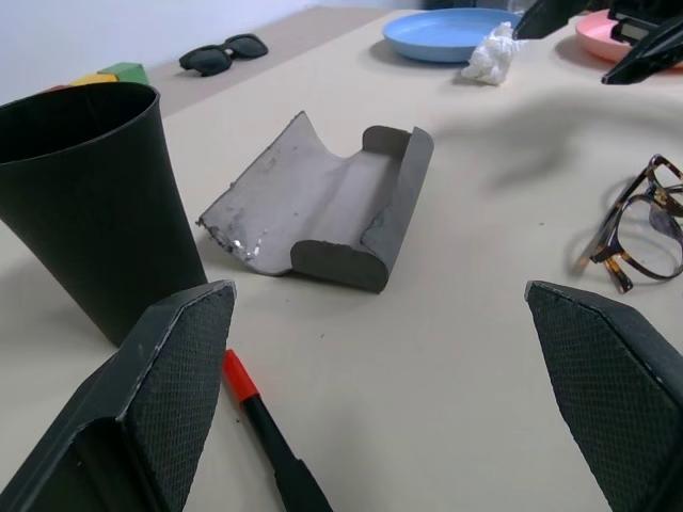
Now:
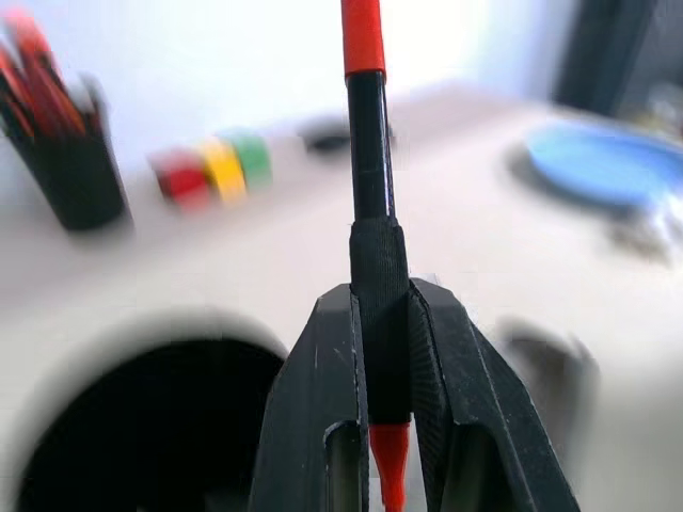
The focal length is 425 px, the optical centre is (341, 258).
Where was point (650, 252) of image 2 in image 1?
[482, 78]
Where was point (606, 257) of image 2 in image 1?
[449, 90]
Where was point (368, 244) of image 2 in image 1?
moved
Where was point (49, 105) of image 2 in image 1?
out of view
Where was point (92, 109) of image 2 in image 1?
out of view
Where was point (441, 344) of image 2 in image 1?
on the gripper
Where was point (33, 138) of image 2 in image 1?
out of view
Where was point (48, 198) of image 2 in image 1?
out of view
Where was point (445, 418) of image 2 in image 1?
on the gripper
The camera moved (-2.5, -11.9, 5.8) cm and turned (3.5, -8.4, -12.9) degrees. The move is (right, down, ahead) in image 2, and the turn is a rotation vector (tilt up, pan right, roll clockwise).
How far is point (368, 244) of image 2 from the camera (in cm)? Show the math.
Same point in image 1: it moved, so can't triangulate
Estimated depth ≈ 9.7 cm
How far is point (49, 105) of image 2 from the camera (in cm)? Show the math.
Same point in image 1: out of view, so can't triangulate
Estimated depth ≈ 35.1 cm
